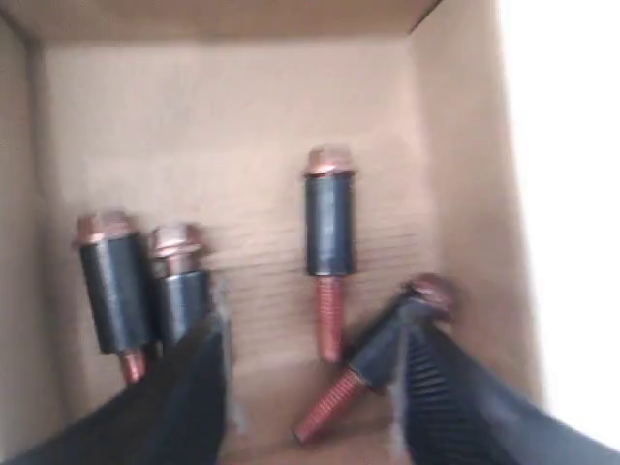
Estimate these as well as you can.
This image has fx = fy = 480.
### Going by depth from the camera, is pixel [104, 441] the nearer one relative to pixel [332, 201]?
yes

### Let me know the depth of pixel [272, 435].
21.6 cm

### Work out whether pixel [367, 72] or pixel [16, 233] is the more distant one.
pixel [367, 72]

